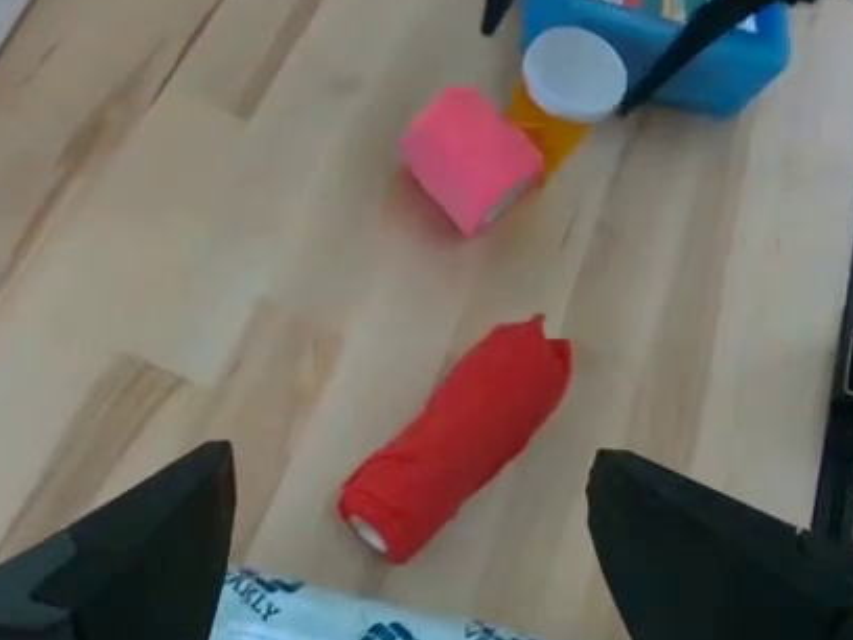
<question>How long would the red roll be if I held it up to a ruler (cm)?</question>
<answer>13.0</answer>
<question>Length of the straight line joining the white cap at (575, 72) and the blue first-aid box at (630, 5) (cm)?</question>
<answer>8.6</answer>
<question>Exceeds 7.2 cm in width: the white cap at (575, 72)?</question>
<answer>No.</answer>
